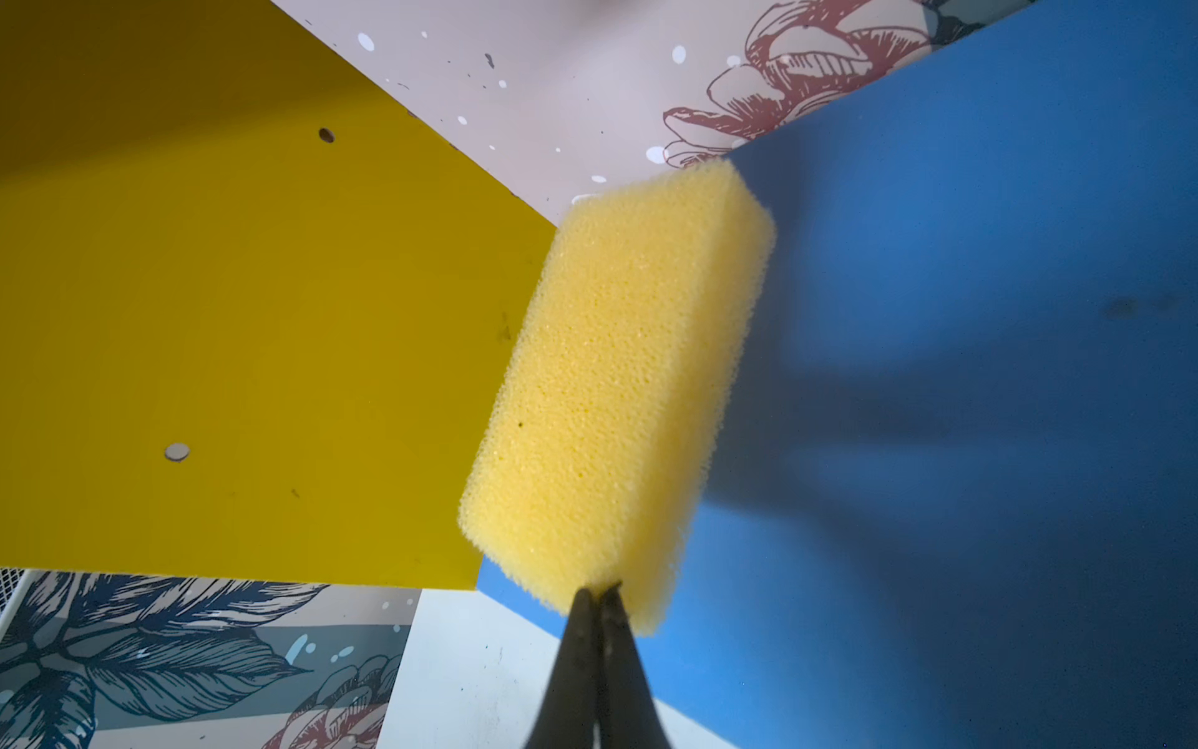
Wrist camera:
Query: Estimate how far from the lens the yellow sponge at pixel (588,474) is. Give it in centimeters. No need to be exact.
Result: about 11 cm
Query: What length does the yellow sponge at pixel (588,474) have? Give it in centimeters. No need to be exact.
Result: about 11 cm
